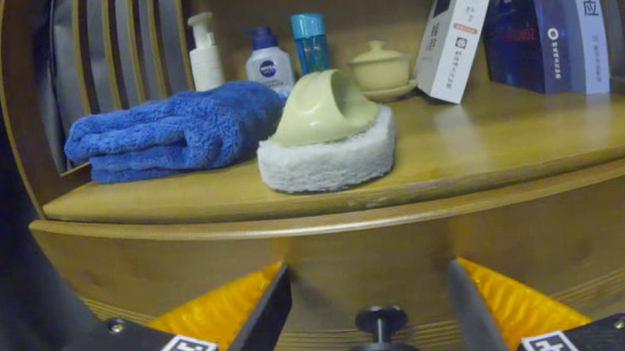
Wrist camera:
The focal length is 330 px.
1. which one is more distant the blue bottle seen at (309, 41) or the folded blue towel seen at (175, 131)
The blue bottle
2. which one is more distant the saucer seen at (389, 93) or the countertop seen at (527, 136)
The saucer
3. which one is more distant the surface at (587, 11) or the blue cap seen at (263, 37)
The blue cap seen at (263, 37)
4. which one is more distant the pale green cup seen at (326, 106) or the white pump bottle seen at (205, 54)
The white pump bottle
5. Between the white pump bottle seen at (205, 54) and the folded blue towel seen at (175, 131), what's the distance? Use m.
0.267 m
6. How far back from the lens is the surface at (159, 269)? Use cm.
17.4 cm
